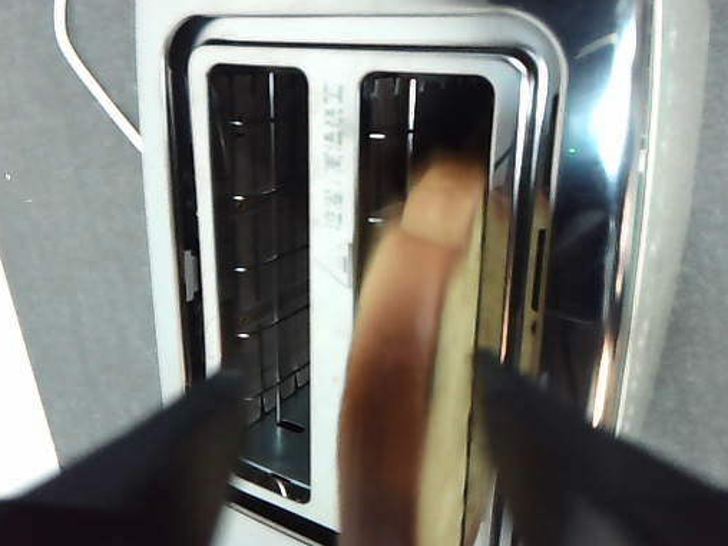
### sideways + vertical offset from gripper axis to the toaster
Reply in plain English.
To line the gripper up with the toaster, it should move 0.7 centimeters to the left and 6.1 centimeters up.

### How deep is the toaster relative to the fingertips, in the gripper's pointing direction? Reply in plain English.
The forward distance from the fingertips along the tool axis to the toaster is 6.2 centimeters.

